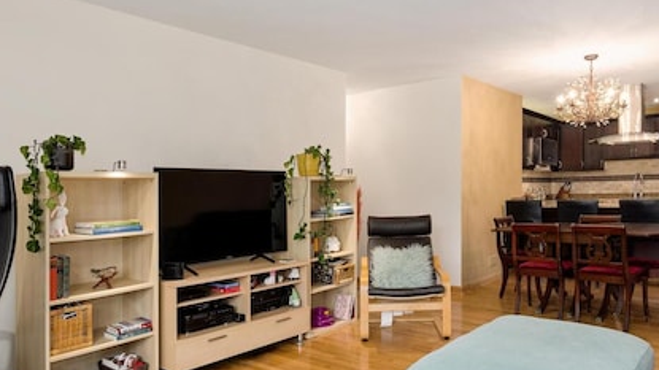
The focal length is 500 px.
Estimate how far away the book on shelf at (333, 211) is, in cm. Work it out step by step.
Edge pixels: (311, 212), (354, 208)
Physical span: about 39.1 cm
Span in pixels = sqrt((354 - 311)^2 + (212 - 208)^2) = 43 px
Distance from the camera = focal length * physical span / span in pixels = 500 * 39.1 / 43 = 454.7 cm
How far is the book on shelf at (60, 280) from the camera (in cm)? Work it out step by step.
Edge pixels: (60, 254), (60, 298)
Physical span: about 24.6 cm
Span in pixels = 298 - 254 = 44 px
Distance from the camera = focal length * physical span / span in pixels = 500 * 24.6 / 44 = 279.5 cm
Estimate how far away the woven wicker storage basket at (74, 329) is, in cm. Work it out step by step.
Edge pixels: (68, 304), (68, 352)
Physical span: about 27.4 cm
Span in pixels = 352 - 304 = 48 px
Distance from the camera = focal length * physical span / span in pixels = 500 * 27.4 / 48 = 285.4 cm
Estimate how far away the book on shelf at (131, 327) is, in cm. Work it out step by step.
Edge pixels: (103, 334), (152, 323)
Physical span: about 31.3 cm
Span in pixels = sqrt((152 - 103)^2 + (334 - 323)^2) = 50 px
Distance from the camera = focal length * physical span / span in pixels = 500 * 31.3 / 50 = 313.0 cm
